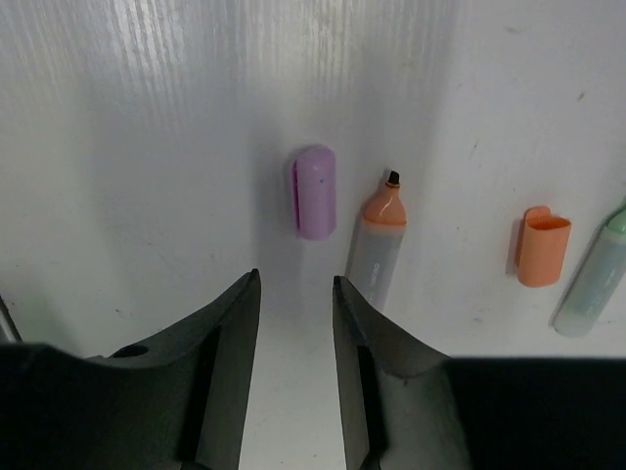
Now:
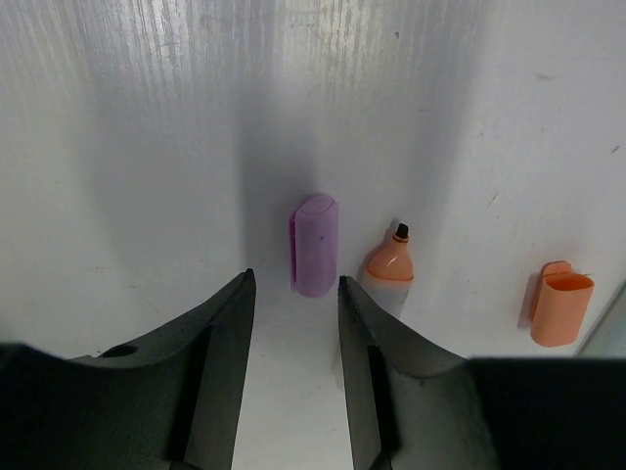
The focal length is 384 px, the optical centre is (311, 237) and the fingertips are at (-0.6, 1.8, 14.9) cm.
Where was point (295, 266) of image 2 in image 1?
[299, 211]
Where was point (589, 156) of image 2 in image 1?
[558, 103]
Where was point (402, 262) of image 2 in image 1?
[395, 208]
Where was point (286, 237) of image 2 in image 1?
[290, 186]
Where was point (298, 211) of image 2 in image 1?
[299, 157]
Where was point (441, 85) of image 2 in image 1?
[421, 40]
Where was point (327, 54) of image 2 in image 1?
[318, 14]
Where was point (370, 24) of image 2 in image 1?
out of view
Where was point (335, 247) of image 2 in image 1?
[334, 193]
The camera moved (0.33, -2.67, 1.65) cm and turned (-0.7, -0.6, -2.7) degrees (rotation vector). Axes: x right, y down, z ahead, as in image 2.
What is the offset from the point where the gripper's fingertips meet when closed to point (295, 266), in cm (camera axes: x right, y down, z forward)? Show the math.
Match in image 1: (299, 211)
Lens distortion: small
With the camera's turn undone = (299, 211) rotated by (0.7, 0.6, 2.7) degrees = (304, 206)
Parallax in y = 206 - 266 = -60 px
Pixels from centre = 206 - 237 = -31 px
Depth = (focal length × move down - pixels from centre × move ahead) / parallax = (384 × (-2.67) - (-31) × 1.65) / (-60) = (-1025.28 - (-51.15)) / (-60) = -974.13 / (-60) = 16.2 cm
Right of the camera = (x - centre x) × depth / focal length = (295 - 311) × 16.2 / 384 = -0.7 cm
Down from the camera = (y - centre y) × depth / focal length = (266 - 237) × 16.2 / 384 = 1.2 cm
Offset = (right, down, depth) - fingertips = (-0.7, 1.2, 16.2) - (-0.6, 1.8, 14.9) = (-0.1, -0.6, 1.3) cm
Between the fingers? maybe
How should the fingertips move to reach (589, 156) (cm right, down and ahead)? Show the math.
Match in image 1: (558, 103)
Lens distortion: small
With the camera's turn undone = (558, 103) rotated by (0.7, 0.6, 2.7) degrees = (571, 109)
Parallax in y = 109 - 156 = -47 px
Pixels from centre = 109 - 237 = -128 px
Depth = (focal length × move down - pixels from centre × move ahead) / parallax = (384 × (-2.67) - (-128) × 1.65) / (-47) = (-1025.28 - (-211.2)) / (-47) = -814.08 / (-47) = 17.3 cm
Right of the camera ≈ 12.7 cm
Down from the camera ≈ -3.7 cm
Offset = (right, down, depth) - fingertips = (12.7, -3.7, 17.3) - (-0.6, 1.8, 14.9) = (13.3, -5.5, 2.4) cm
Between the fingers? no
